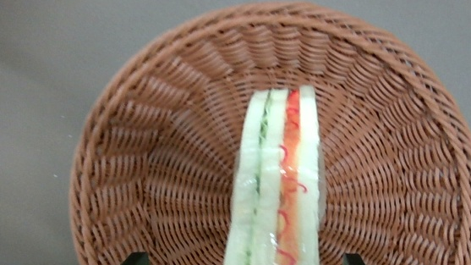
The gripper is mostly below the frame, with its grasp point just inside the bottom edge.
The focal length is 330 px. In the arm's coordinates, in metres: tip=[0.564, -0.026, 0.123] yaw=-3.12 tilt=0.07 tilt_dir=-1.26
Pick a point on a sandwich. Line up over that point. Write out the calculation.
Sandwich: pixel (276, 200)
Where the gripper would land: (248, 258)
Offset right in the image ≈ 0.014 m
Offset up in the image ≈ 0.026 m
Image right, in the arm's axes = (cos(yaw), sin(yaw)) = (cos(-3.12), sin(-3.12)) = (-1.000, -0.022)
Image up, in the arm's axes = (-sin(yaw), cos(yaw)) = (0.022, -1.000)
Move = offset right × image right + offset up × image up = 0.014 × (-1.000, -0.022) + 0.026 × (0.022, -1.000) = (-0.013, -0.026) m
New position = tip + move = (0.564, -0.026) + (-0.013, -0.026) = (0.551, -0.052) m
Distance to move = √((-0.013)² + (-0.026)²) = 0.029 m
Lined up to begin with (within 0.02 m)? 0.029 ≥ 0.02, so no
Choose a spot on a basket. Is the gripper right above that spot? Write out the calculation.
Basket: pixel (397, 191)
Where the gripper would land: (248, 258)
Offset right in the image ≈ 0.114 m
Offset up in the image ≈ 0.009 m
Image right, in the arm's axes = (cos(yaw), sin(yaw)) = (cos(-3.12), sin(-3.12)) = (-1.000, -0.022)
Image up, in the arm's axes = (-sin(yaw), cos(yaw)) = (0.022, -1.000)
Move = offset right × image right + offset up × image up = 0.114 × (-1.000, -0.022) + 0.009 × (0.022, -1.000) = (-0.114, -0.012) m
New position = tip + move = (0.564, -0.026) + (-0.114, -0.012) = (0.450, -0.038) m
Distance to move = √((-0.114)² + (-0.012)²) = 0.115 m
Lined up (within 0.02 m)? 0.115 ≥ 0.02, so no
